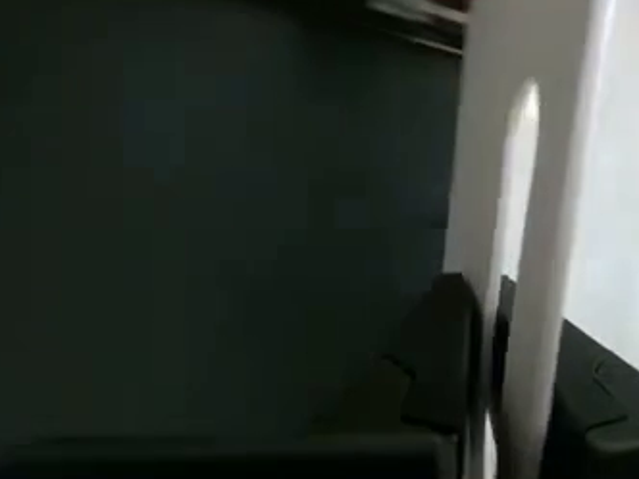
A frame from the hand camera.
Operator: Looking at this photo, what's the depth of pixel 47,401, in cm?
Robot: Roughly 42.8 centimeters
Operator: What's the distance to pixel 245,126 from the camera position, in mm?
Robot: Roughly 537 millimeters
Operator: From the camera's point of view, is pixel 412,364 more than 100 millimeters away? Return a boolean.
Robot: False
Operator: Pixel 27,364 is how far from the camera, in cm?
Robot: Roughly 43.4 centimeters
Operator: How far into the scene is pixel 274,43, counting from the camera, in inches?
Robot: Roughly 22.8 inches
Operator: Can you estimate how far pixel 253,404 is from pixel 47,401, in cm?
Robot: Roughly 12.5 centimeters
